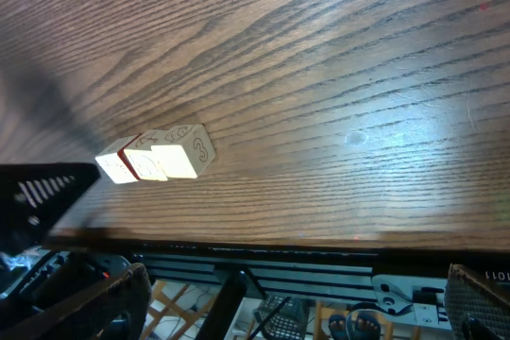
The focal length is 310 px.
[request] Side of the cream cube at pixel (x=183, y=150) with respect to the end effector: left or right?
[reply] Left.
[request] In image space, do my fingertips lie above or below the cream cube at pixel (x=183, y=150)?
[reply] Below.
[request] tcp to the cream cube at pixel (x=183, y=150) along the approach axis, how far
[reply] Approx. 129mm.
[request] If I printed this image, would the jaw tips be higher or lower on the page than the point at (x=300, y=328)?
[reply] Higher.
